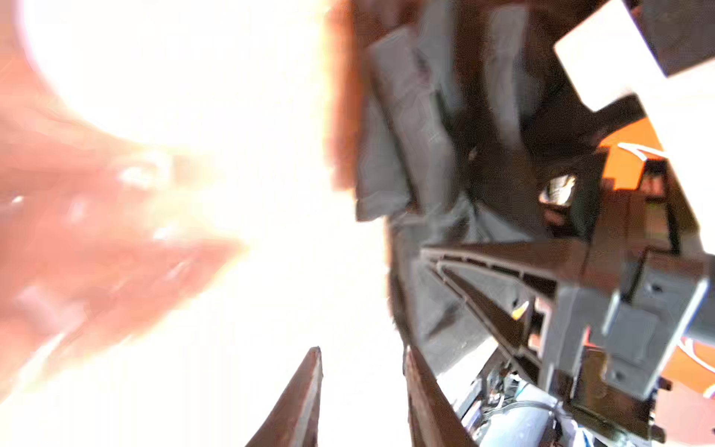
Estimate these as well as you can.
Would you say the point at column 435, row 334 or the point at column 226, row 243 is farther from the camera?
point at column 435, row 334

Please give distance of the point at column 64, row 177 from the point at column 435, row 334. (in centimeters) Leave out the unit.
23.2

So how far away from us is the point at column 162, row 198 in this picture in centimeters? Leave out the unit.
10.1

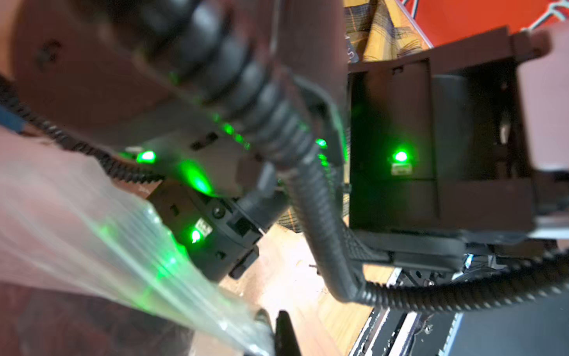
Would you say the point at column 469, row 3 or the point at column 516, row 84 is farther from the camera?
point at column 469, row 3

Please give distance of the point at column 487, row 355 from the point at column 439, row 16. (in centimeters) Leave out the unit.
54.0

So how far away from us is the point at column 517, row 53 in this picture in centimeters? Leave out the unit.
6.9

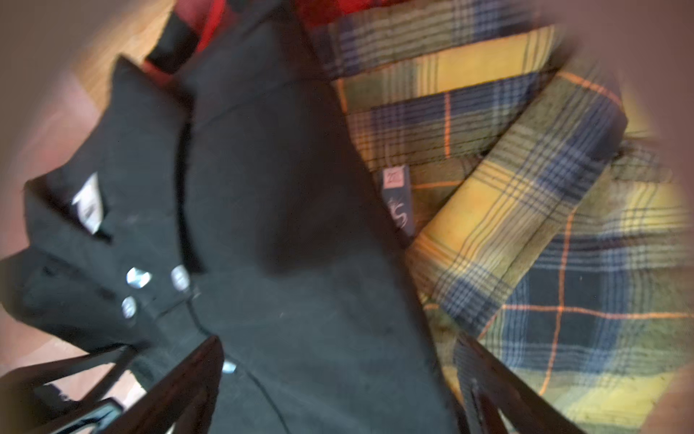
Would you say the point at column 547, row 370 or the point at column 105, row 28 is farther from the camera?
point at column 105, row 28

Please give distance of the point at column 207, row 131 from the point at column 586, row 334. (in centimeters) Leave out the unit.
20.6

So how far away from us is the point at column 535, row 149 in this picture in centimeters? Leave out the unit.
10.6

